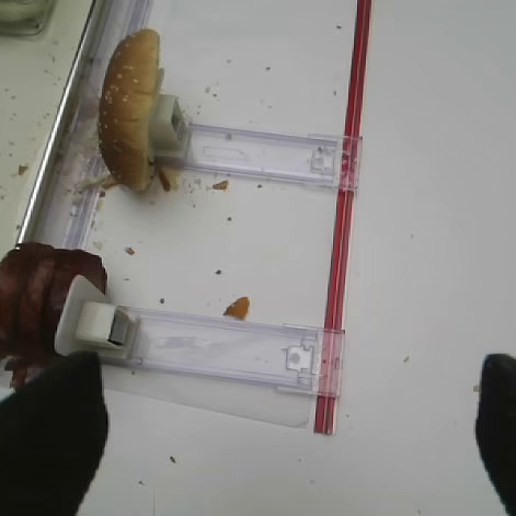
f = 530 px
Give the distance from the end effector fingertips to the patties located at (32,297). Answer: 0.185m
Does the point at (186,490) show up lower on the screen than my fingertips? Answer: yes
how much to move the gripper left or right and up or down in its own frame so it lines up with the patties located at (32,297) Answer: left 0.123m; down 0.043m
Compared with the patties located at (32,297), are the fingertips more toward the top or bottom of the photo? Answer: bottom
